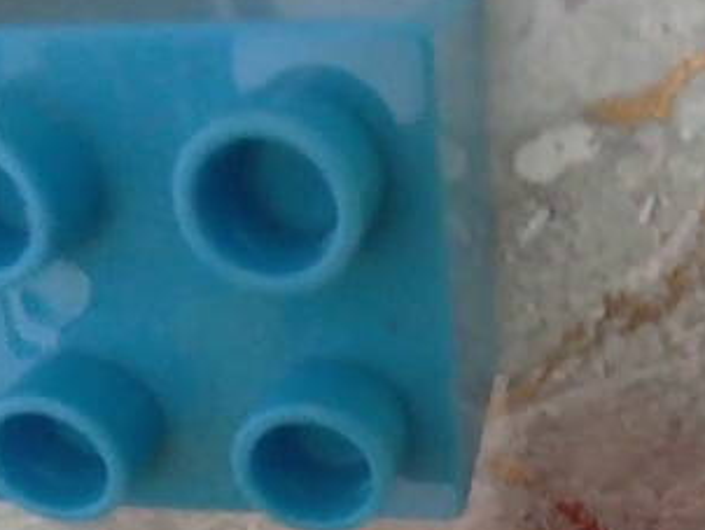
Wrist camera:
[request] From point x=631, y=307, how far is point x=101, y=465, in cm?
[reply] Straight-line distance, point x=631, y=307 to point x=101, y=465: 4.0 cm.
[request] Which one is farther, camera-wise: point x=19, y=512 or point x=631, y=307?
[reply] From the camera's viewpoint, the farther of point x=19, y=512 and point x=631, y=307 is point x=19, y=512.
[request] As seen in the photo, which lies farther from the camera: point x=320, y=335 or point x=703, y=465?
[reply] Of the two, point x=320, y=335 and point x=703, y=465, the farther is point x=703, y=465.
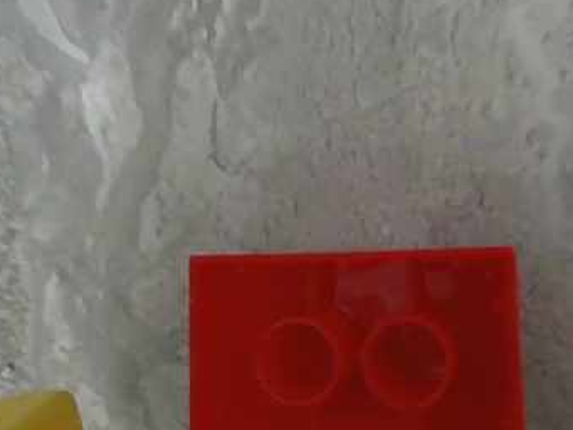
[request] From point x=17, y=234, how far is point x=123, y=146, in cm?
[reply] Straight-line distance, point x=17, y=234 to point x=123, y=146: 2.8 cm.
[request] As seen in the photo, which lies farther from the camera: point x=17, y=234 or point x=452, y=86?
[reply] Of the two, point x=17, y=234 and point x=452, y=86, the farther is point x=17, y=234.
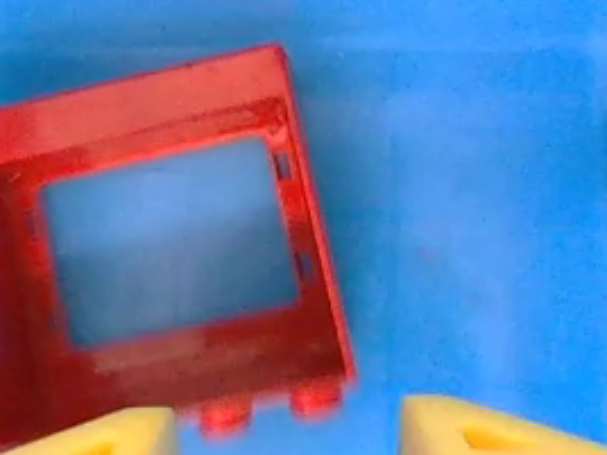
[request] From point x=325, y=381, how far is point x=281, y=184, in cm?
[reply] Straight-line distance, point x=325, y=381 to point x=281, y=184: 4.1 cm.
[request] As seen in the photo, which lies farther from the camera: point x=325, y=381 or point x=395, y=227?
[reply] Of the two, point x=325, y=381 and point x=395, y=227, the farther is point x=395, y=227.
